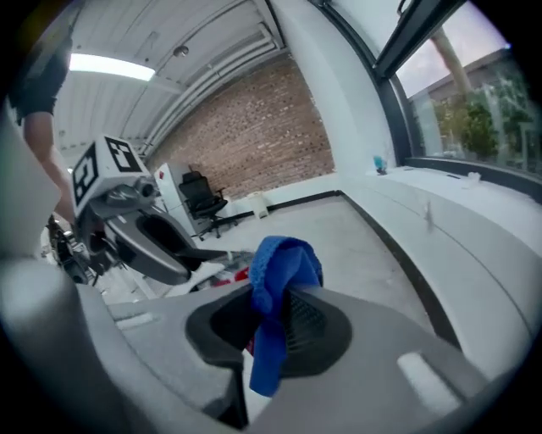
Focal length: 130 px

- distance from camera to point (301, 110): 5.1 ft.
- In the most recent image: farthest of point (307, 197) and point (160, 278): Point (307, 197).
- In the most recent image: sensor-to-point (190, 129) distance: 6.8 ft.
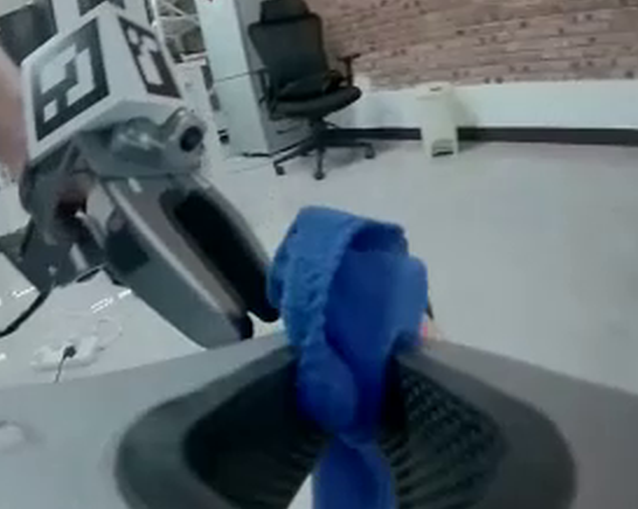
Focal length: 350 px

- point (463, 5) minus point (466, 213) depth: 1.0 ft.
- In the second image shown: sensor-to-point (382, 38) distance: 6.8 ft.
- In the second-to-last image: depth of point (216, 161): 7.3 ft.
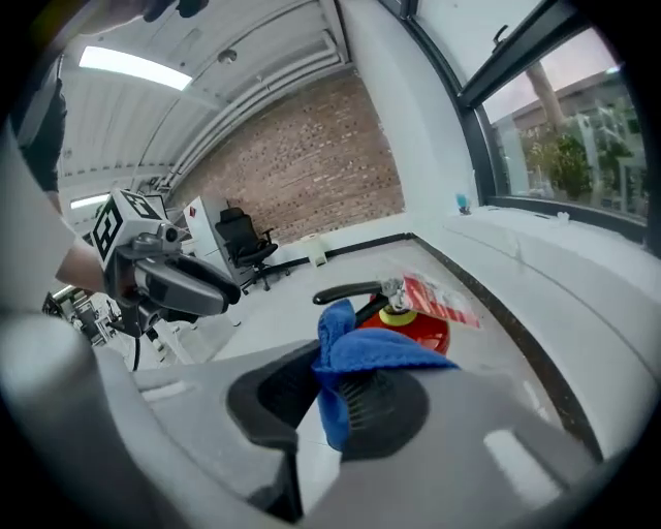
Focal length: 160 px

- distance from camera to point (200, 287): 0.4 ft.
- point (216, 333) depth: 3.6 ft.
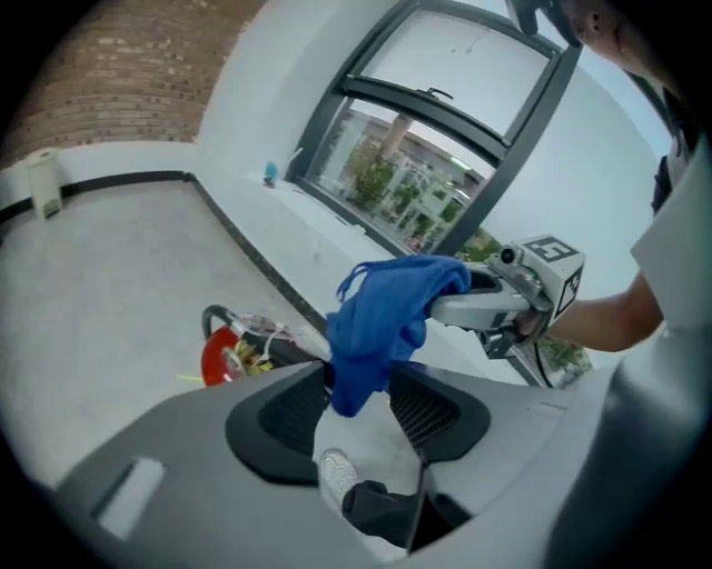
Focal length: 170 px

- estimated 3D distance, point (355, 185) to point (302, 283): 1.9 ft.
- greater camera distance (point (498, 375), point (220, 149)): Point (220, 149).
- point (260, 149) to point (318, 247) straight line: 2.0 ft.
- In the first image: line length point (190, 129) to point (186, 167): 2.7 ft.
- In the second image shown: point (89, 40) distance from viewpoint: 0.5 ft.
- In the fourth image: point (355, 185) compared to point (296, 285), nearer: Point (296, 285).
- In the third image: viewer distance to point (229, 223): 6.1 ft.
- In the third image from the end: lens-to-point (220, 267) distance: 0.7 ft.
